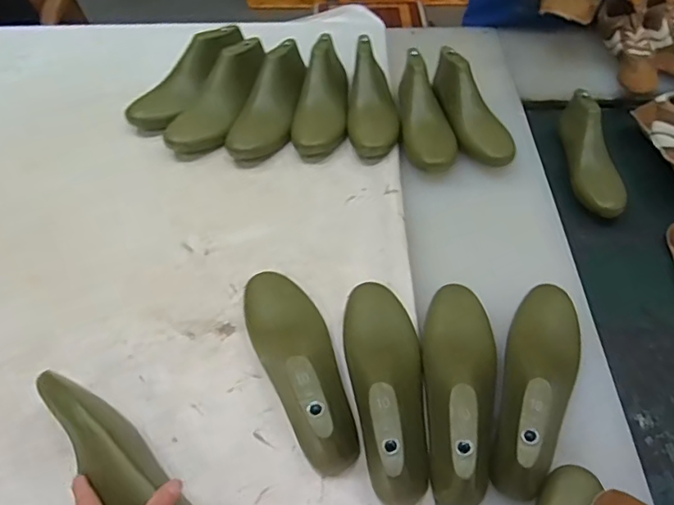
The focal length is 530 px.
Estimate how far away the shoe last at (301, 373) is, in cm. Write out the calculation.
Opposite edges: (260, 272), (351, 465)
Physical size ≈ 24.0 cm
Size in pixels = √((351 − 260)² + (465 − 272)²) = 213 px
Distance = focal length × physical size / size in pixels = 530 × 24.0 / 213 = 59.7 cm
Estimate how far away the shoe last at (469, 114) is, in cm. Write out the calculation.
Opposite edges: (441, 48), (509, 164)
Physical size ≈ 22.6 cm
Size in pixels = √((509 − 441)² + (164 − 48)²) = 134 px
Distance = focal length × physical size / size in pixels = 530 × 22.6 / 134 = 89.4 cm
